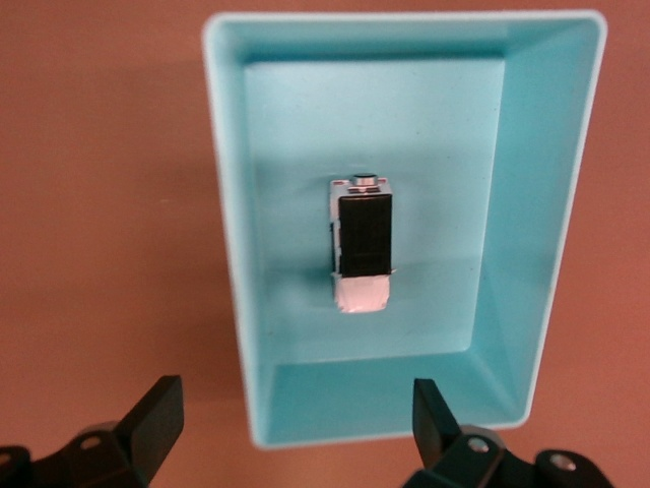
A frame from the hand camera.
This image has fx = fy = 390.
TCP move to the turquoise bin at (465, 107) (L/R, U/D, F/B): Right by 13.3 cm / up by 15.9 cm / forward by 19.5 cm
